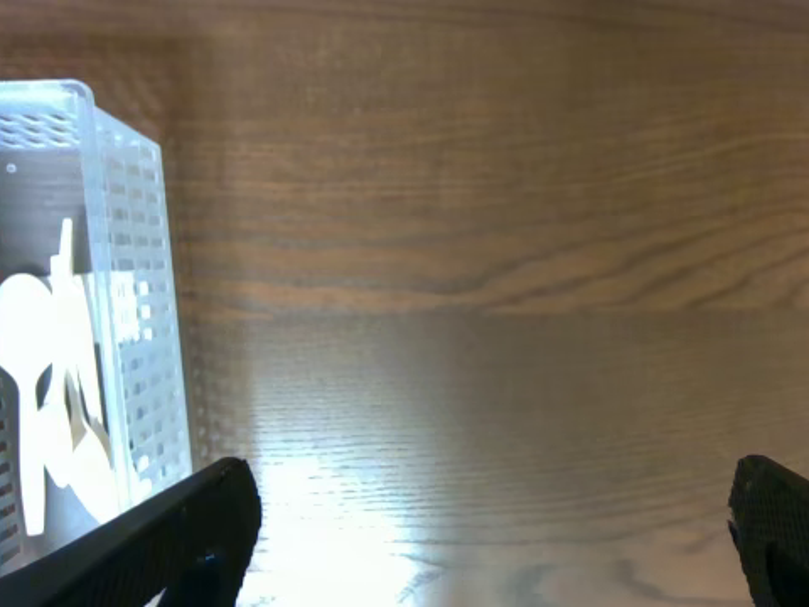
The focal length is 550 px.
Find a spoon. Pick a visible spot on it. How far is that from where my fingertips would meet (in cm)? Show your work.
Where the fingertips would meet: at (482, 501), depth ~ 9.5 cm
Spoon: at (22, 327), depth ~ 33.7 cm
Ahead = object depth - fingertip depth = 33.7 - 9.5 = 24.2 cm
Right of the fingertips ~ -28.7 cm
Down from the fingertips ~ -1.8 cm
Total distance = sqrt(ahead**2 + right**2 + down**2) = sqrt(24.2**2 + (-28.7)**2 + (-1.8)**2) = 37.6 cm
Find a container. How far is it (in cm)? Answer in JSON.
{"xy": [53, 162], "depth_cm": 34.0}
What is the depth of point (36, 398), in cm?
34.1
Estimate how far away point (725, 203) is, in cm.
38.1
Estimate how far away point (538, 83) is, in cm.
36.5
